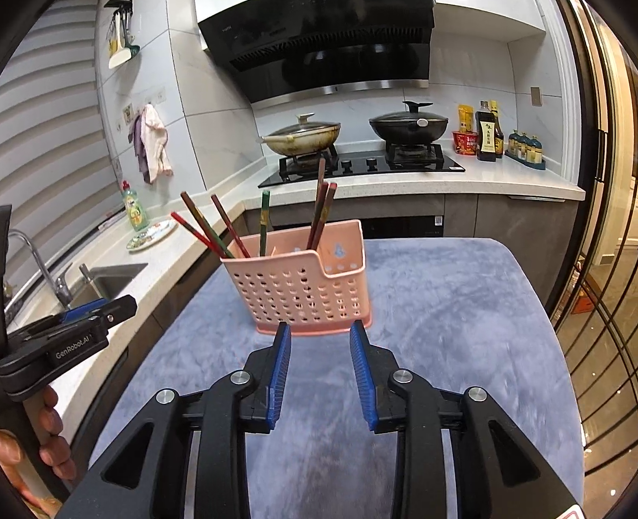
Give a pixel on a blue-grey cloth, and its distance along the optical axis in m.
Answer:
(440, 320), 0.330 m

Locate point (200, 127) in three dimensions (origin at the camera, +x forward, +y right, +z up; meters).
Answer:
(0.777, -0.444, 0.501)

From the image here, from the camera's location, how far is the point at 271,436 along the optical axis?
0.238m

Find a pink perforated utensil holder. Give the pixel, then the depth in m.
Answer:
(302, 295), 0.324 m

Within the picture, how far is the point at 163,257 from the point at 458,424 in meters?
0.680

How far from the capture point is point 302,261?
29.3 centimetres

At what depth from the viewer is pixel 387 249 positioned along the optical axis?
51.7 cm

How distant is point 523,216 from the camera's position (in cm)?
65.8

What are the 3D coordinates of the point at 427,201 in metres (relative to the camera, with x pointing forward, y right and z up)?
(0.725, 0.339, 0.183)

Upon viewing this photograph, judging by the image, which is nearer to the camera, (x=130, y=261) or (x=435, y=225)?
(x=130, y=261)

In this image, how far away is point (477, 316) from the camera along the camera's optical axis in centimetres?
31.7

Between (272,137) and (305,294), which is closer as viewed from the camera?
(305,294)

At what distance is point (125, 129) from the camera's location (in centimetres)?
72.6

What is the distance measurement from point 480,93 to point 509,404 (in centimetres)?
137.3

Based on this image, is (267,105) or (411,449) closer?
(411,449)

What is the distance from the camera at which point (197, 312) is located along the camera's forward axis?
1.521 ft

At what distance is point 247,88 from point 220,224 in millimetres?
787

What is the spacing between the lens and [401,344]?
1.028 ft

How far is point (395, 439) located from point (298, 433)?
4.30 inches
